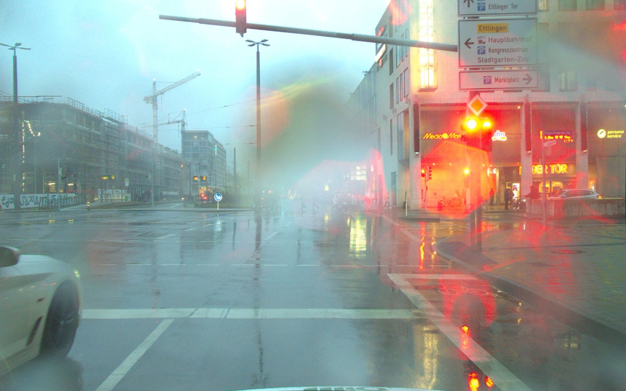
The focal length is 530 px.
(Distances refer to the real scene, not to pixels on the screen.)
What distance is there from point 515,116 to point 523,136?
3.91m

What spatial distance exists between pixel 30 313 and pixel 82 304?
1.04 m

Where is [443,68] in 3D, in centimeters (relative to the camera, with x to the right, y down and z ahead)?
(328, -309, 1376)

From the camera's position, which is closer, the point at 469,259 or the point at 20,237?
the point at 20,237

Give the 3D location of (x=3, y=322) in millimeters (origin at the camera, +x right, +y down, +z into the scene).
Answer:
(-2211, 869, 3701)

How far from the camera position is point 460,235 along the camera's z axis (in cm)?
1378

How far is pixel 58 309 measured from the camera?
452cm

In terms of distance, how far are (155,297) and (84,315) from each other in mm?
2511

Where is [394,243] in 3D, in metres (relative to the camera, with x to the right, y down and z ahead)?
(8.67, 5.52, 59.32)

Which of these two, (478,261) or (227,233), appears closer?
(478,261)

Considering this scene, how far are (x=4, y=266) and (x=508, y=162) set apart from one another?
53449mm

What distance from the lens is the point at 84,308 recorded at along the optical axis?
5.18 meters

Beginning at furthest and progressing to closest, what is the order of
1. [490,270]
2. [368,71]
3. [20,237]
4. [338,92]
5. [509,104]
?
[338,92], [509,104], [368,71], [490,270], [20,237]

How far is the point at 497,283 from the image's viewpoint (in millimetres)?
9096

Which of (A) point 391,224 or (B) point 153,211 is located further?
(A) point 391,224

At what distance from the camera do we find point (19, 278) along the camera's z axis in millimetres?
3934

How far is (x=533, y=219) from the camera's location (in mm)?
26520

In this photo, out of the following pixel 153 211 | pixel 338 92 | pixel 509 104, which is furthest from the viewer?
pixel 338 92

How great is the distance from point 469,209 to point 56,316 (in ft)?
153

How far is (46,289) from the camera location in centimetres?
437

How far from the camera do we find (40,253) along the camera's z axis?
14.6 ft

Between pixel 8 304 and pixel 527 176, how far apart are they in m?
49.3

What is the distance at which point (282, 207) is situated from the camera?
156 ft
